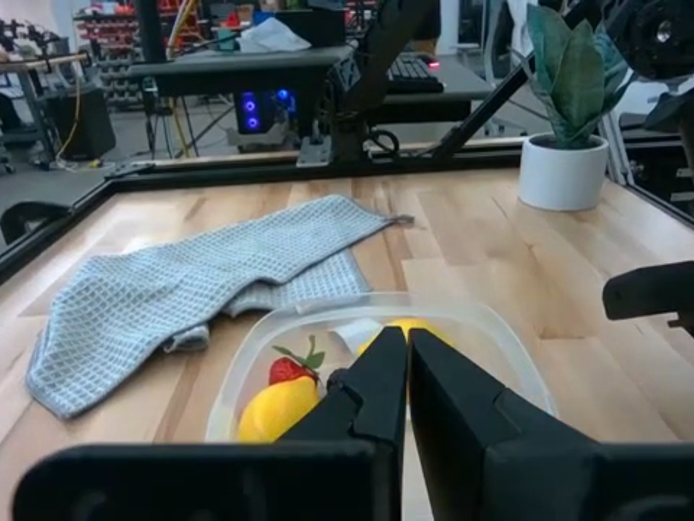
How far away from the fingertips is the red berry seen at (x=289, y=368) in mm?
190 millimeters
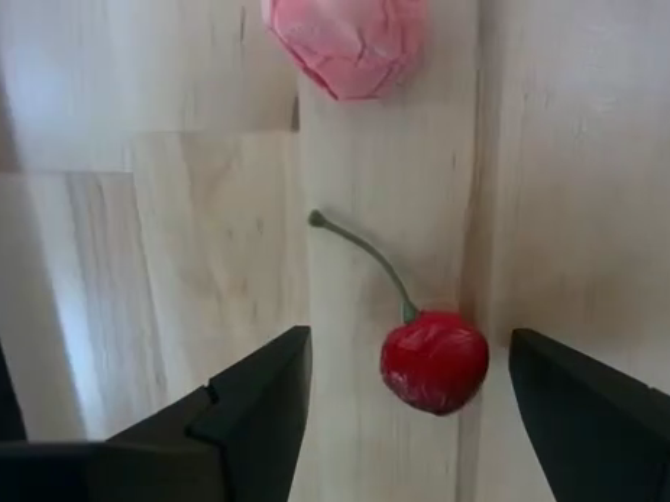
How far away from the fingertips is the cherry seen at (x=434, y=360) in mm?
9 millimeters
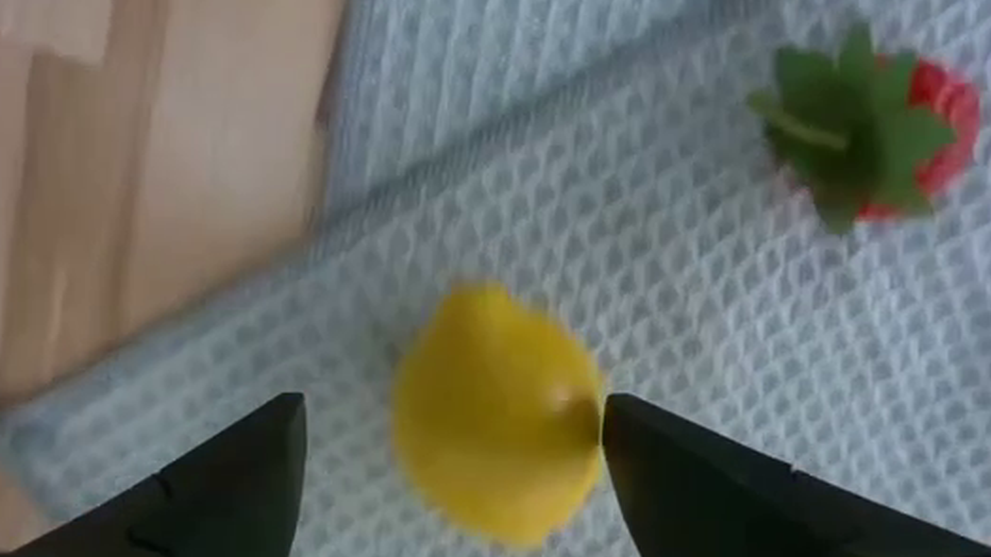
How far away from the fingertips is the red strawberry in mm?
107 millimeters
